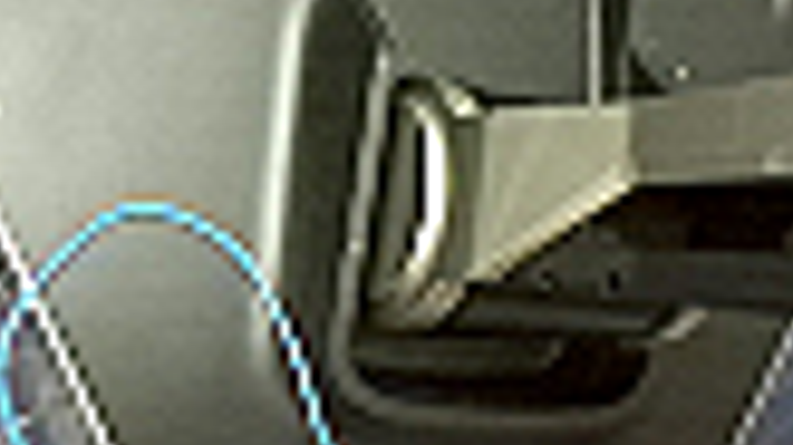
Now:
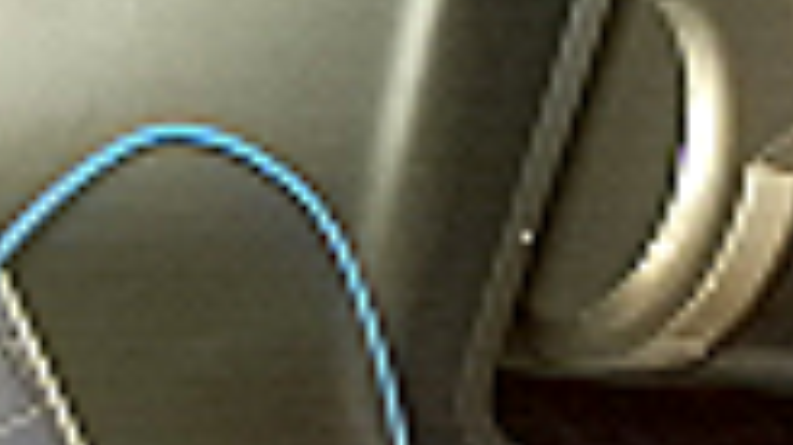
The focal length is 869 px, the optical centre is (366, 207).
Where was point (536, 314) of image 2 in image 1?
[372, 300]
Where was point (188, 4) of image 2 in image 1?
[142, 133]
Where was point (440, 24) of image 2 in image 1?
[294, 131]
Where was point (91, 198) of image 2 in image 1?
[93, 250]
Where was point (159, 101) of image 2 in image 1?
[129, 190]
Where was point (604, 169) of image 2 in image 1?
[396, 202]
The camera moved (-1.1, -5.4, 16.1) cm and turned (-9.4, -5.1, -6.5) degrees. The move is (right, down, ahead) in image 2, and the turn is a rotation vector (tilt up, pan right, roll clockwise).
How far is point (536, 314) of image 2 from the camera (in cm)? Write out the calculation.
In image 1: (372, 300)
Lens distortion: small
Corrected for the turn = (372, 300) rotated by (9.4, 5.1, 6.5) degrees = (447, 162)
Shift in y = 162 - 314 = -152 px
Pixels from centre = 162 - 207 = -45 px
Depth = (focal length * move down - pixels from centre * move ahead) / shift = (869 * (-5.4) - (-45) * 16.1) / (-152) = (-4692.6 - (-724.5)) / (-152) = -3968.1 / (-152) = 26.1 cm
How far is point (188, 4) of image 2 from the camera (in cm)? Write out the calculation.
In image 1: (142, 133)
Lens distortion: small
Corrected for the turn = (142, 133) rotated by (9.4, 5.1, 6.5) degrees = (235, -32)
Shift in x = 235 - 188 = 47 px
Pixels from centre = 235 - 366 = -131 px
Depth = (focal length * move right - pixels from centre * move ahead) / shift = (869 * (-1.1) - (-131) * 16.1) / 47 = (-955.9 - (-2109.1)) / 47 = 1153.2 / 47 = 24.5 cm
